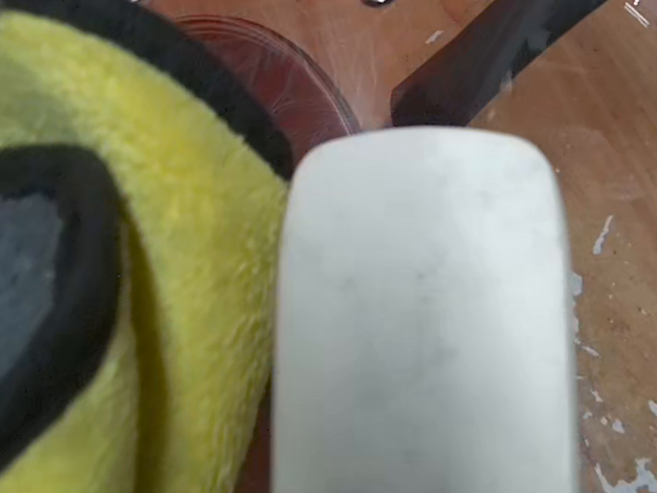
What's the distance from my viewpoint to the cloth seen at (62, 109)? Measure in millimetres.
96 millimetres
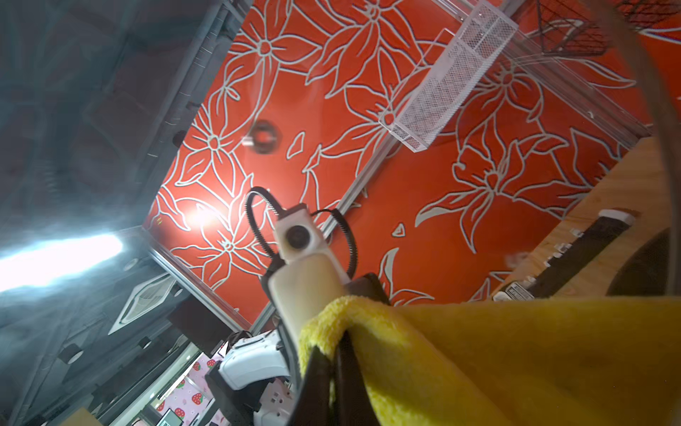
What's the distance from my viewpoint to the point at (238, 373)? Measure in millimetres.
413 millimetres
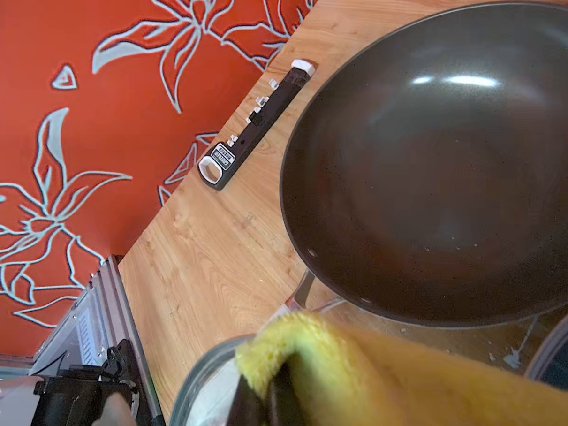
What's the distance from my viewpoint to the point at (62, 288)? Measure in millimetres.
655 millimetres
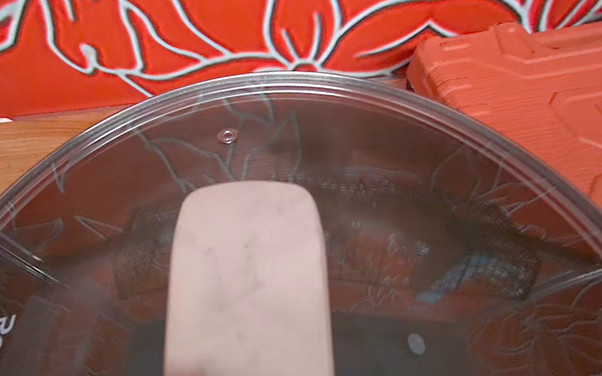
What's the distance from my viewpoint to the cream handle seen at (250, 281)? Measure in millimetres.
97 millimetres
